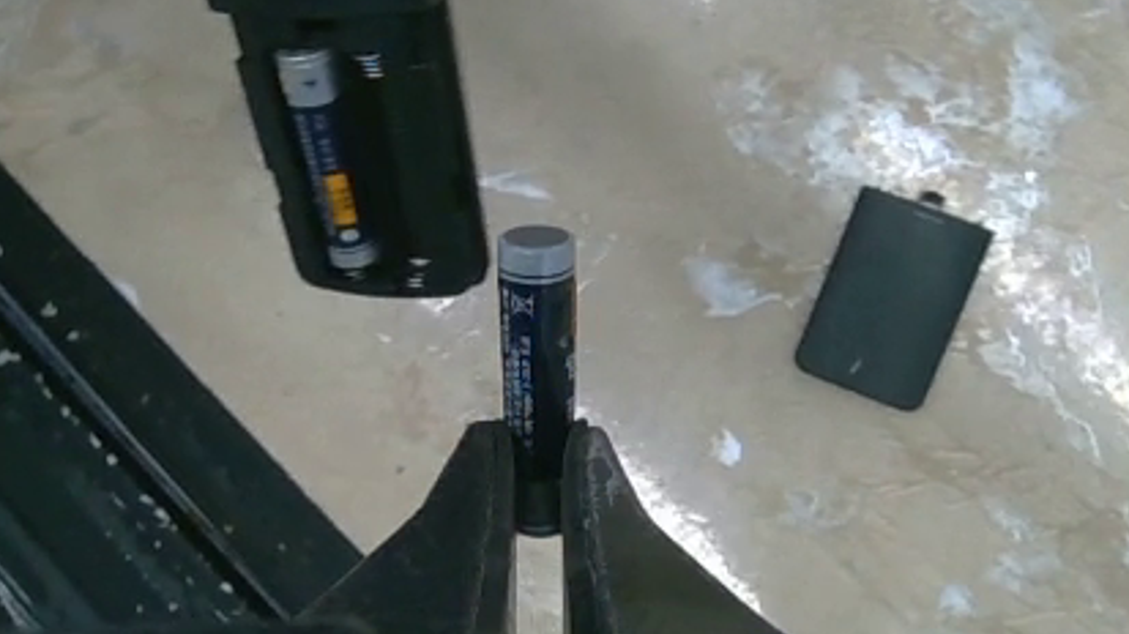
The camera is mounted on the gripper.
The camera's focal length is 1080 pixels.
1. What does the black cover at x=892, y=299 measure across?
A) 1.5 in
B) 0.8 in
A
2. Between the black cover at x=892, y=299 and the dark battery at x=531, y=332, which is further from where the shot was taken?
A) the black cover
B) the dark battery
A
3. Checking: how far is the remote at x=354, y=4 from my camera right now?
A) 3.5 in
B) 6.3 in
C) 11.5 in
B
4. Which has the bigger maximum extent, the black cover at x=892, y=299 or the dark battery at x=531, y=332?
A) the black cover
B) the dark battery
A
